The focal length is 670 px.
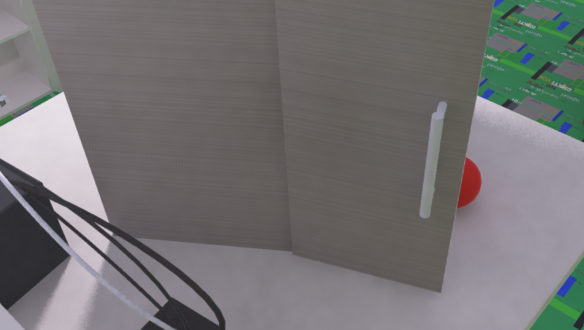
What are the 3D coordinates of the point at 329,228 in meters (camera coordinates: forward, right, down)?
(0.823, 0.046, 0.077)

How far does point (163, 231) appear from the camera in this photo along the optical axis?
0.905m

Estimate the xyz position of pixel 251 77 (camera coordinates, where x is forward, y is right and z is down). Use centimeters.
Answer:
(70.4, -4.3, -9.2)

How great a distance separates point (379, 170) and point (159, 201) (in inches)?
11.83

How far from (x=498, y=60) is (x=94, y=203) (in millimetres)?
2033

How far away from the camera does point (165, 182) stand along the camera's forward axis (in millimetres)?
838

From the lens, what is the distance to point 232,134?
764 mm

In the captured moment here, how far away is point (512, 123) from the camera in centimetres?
106.2

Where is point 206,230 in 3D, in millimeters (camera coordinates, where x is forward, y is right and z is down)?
(891, -113, 87)

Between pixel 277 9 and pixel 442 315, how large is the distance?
0.423 meters

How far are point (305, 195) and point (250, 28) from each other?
225 millimetres

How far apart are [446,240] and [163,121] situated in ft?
1.149

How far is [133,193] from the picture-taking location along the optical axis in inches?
33.91

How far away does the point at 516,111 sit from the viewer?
239.7 cm

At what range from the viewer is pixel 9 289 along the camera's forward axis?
2.742 feet

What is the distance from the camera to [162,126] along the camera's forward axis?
77.2 cm

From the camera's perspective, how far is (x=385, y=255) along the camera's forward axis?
82.2 cm
